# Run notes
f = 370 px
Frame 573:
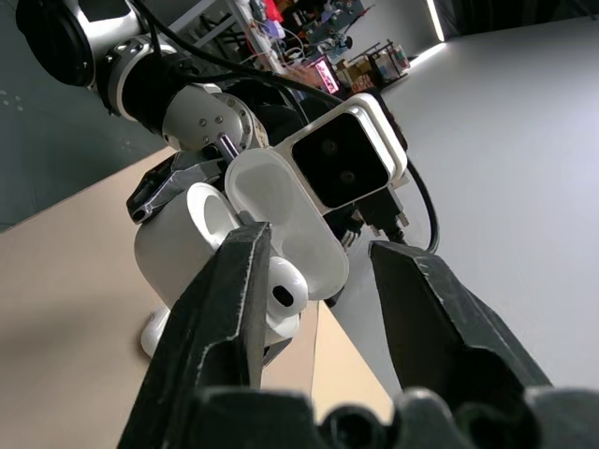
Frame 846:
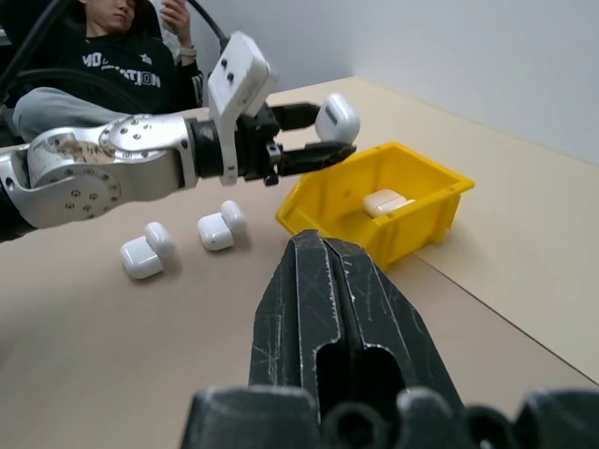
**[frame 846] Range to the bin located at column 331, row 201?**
41.3 centimeters

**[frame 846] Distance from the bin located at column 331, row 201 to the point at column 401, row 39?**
51.9 centimeters

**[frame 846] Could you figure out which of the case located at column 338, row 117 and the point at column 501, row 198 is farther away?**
the point at column 501, row 198

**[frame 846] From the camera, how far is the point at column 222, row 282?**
36.1 centimeters

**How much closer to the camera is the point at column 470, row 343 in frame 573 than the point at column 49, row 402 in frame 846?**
20.9 centimeters

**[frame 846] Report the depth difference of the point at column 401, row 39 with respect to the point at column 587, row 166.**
19.9 centimeters

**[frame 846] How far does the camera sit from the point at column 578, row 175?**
52.9 centimeters

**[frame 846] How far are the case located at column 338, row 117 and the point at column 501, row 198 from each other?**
28.6 centimeters

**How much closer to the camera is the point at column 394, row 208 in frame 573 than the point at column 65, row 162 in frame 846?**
6.4 centimeters

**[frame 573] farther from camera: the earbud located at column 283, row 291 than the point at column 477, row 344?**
yes

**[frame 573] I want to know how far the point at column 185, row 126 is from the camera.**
26.4 centimeters

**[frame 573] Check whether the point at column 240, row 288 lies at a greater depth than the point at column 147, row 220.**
no

